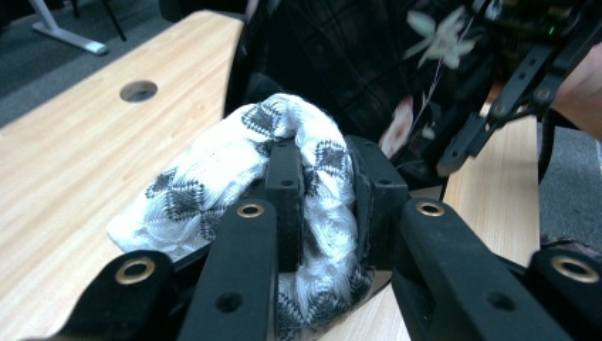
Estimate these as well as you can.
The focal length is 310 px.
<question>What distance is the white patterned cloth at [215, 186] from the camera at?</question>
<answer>~89 mm.</answer>
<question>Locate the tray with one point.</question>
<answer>No tray in this image.</answer>
